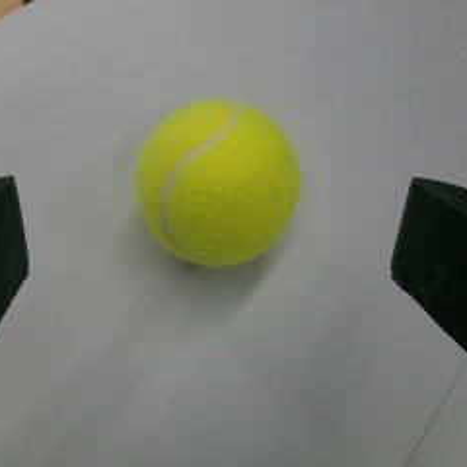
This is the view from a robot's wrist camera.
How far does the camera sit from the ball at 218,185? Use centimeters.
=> Around 14.4 cm.
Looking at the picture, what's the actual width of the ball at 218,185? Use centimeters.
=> About 6.2 cm, judging by the image.
